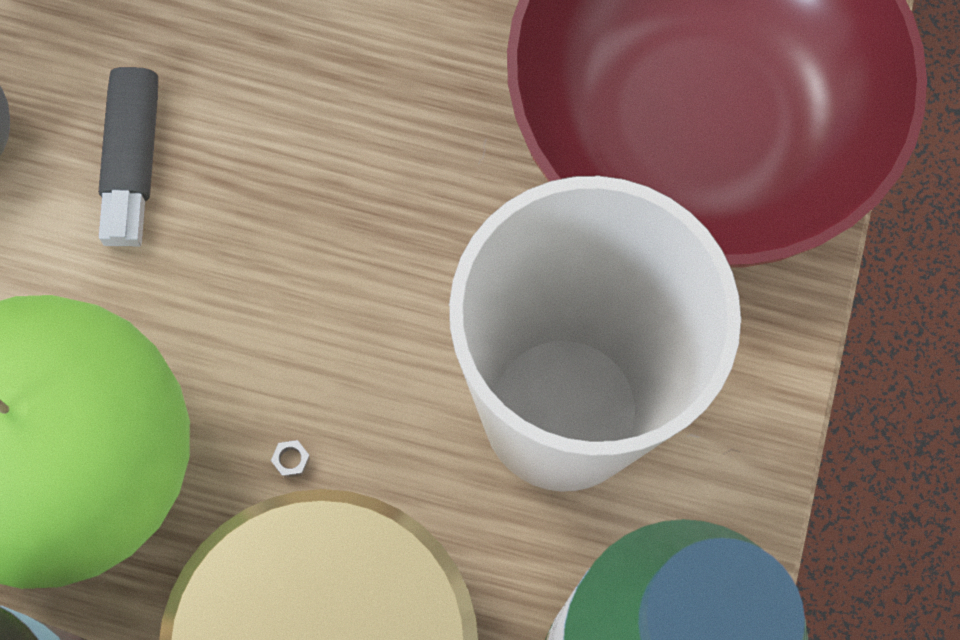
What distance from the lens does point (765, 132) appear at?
48.1cm

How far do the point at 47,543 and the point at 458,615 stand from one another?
0.353 feet

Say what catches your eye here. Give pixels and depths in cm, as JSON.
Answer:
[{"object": "cup", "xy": [591, 327], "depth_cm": 44.7}, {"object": "nut", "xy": [288, 447], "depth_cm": 44.9}]

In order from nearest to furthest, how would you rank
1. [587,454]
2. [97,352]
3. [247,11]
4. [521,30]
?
[587,454] < [97,352] < [521,30] < [247,11]

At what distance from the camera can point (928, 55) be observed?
1279 mm

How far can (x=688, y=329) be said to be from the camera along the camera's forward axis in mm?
393

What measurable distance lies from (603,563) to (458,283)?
7.5cm

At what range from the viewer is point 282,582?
40.7 centimetres

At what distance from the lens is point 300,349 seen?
1.515 ft

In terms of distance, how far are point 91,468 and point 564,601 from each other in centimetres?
14.2

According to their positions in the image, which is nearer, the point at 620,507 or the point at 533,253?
the point at 533,253

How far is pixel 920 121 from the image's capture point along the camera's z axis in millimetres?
448

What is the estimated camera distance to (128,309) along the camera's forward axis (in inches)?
18.28

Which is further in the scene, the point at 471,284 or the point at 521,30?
the point at 521,30

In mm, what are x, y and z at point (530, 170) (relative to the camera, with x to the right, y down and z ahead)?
(16, -47, 480)

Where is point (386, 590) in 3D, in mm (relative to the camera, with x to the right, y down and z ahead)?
(-25, 72, 407)

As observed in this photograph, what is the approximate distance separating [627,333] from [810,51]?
0.393 feet

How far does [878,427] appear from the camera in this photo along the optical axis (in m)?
1.185
